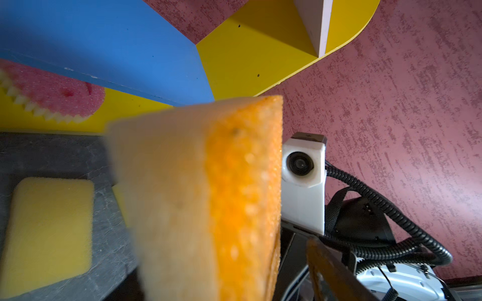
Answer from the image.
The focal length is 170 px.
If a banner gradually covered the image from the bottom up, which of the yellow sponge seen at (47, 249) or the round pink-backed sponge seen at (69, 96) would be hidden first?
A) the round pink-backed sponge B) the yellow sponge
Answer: B
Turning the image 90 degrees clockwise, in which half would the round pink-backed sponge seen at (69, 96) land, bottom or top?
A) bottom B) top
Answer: B
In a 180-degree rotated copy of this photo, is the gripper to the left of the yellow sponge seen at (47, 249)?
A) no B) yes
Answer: B
